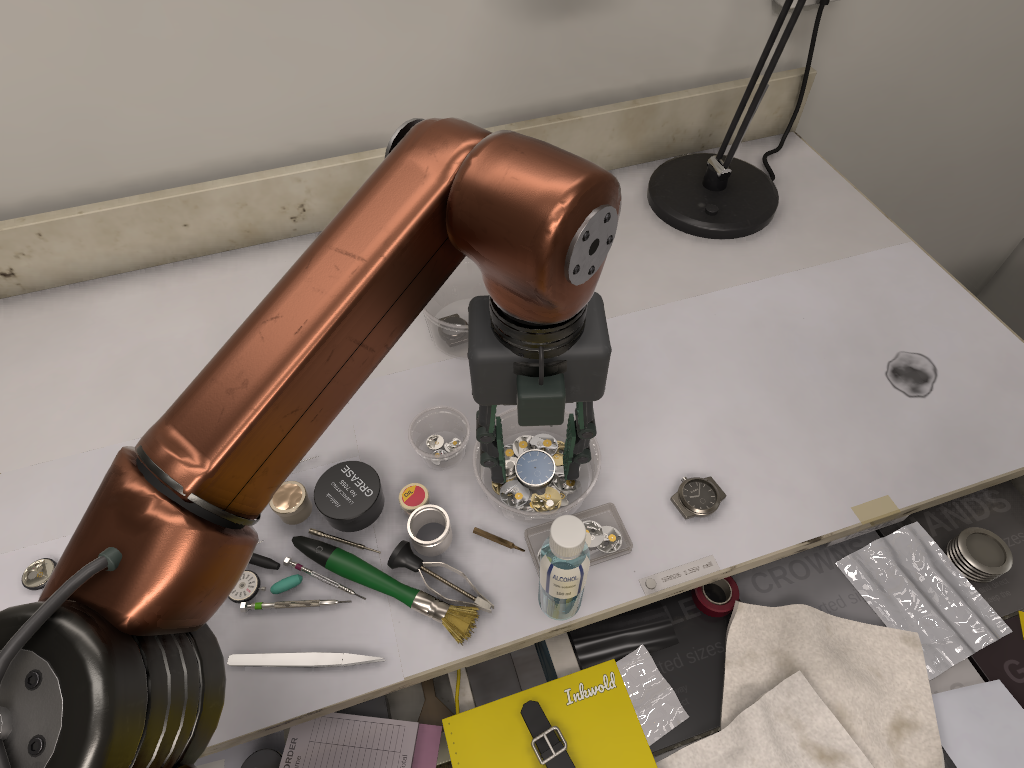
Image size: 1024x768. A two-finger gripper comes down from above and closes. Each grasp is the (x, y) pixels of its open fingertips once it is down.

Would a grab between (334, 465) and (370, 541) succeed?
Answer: Yes

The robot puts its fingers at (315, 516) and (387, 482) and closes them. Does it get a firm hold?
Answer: Yes

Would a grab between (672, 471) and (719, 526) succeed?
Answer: Yes

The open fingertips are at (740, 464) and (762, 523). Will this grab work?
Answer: No

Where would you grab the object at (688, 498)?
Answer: [[688, 468], [708, 529]]

